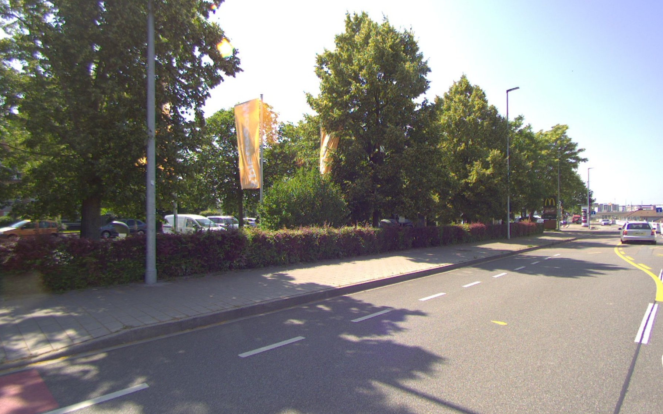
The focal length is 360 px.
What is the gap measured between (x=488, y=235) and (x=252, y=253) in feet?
61.1

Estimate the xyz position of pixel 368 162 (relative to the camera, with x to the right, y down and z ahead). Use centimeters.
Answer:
(188, -218, 1850)

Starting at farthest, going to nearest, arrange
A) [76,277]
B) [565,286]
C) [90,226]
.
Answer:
1. [90,226]
2. [565,286]
3. [76,277]

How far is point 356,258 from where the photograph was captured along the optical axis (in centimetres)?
1178

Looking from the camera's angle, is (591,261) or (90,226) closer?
(90,226)

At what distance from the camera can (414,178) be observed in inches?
622

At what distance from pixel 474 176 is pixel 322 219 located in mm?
13824

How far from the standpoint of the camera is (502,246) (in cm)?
1755

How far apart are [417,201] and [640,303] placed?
486 inches

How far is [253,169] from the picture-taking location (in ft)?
48.7

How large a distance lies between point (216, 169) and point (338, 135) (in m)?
6.35

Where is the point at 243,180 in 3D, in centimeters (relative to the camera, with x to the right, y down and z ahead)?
(-368, -105, 1515)

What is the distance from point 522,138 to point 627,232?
1728cm

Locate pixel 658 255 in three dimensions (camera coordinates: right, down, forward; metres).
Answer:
(12.52, 1.79, 13.94)

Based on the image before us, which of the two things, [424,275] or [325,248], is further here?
[325,248]

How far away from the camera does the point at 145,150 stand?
744cm

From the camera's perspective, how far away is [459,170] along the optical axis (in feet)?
79.8

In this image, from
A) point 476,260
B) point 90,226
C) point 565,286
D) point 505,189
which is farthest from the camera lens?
point 505,189

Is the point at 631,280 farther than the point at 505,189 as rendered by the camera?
No

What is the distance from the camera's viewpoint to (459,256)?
12.8m

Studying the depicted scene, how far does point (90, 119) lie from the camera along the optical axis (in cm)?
781

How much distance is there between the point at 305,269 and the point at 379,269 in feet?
6.40

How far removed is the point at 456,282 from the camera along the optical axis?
8611mm
